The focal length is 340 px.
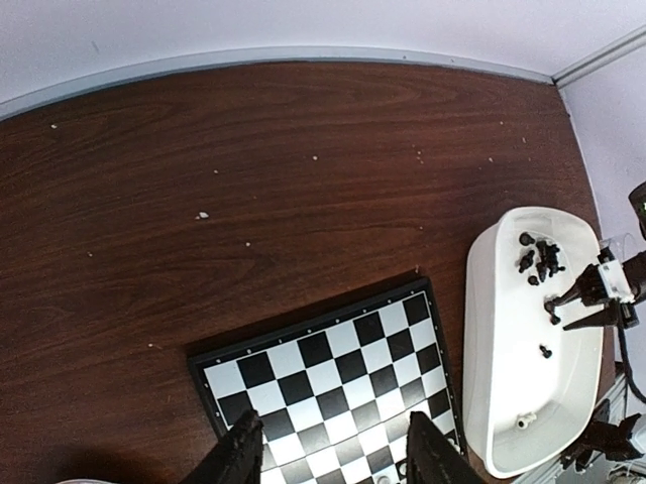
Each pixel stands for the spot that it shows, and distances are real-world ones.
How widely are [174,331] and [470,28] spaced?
56.2 centimetres

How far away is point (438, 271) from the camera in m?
0.41

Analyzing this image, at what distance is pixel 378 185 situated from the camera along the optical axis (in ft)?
1.30

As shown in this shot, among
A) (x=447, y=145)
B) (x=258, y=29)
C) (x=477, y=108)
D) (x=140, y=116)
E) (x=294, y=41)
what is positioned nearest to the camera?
(x=140, y=116)

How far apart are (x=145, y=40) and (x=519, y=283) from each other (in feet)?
1.93

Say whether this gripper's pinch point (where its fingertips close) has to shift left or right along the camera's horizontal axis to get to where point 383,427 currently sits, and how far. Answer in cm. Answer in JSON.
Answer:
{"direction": "right", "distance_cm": 5.7}

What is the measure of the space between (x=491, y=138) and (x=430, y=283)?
267mm

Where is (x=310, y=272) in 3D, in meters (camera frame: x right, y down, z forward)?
(-0.023, 0.022, 0.358)

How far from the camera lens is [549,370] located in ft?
1.55

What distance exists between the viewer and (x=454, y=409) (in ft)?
1.26

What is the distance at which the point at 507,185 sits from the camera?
47.4 cm

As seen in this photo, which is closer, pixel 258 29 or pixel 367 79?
pixel 258 29

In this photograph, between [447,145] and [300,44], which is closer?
[300,44]

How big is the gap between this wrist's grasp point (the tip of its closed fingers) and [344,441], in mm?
286

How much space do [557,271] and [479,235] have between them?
209 mm

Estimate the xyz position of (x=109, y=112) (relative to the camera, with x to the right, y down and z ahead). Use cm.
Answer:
(-24.6, -15.5, 29.9)

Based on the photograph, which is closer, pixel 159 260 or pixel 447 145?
pixel 159 260

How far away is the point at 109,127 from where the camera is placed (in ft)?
0.98

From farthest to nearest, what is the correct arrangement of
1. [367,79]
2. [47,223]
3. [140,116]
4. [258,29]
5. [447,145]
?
[447,145] → [367,79] → [258,29] → [140,116] → [47,223]

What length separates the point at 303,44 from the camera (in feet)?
1.27

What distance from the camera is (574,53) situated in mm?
496

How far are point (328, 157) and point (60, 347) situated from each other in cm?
36.1

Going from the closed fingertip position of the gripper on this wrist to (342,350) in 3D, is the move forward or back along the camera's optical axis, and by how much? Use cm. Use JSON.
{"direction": "forward", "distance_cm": 25.1}

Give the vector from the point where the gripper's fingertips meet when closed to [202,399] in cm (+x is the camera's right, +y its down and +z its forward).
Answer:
(-12.8, 9.2, 20.3)

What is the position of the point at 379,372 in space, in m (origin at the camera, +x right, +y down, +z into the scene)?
(0.052, 0.132, 0.355)

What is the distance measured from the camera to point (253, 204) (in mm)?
345

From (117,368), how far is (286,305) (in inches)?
7.48
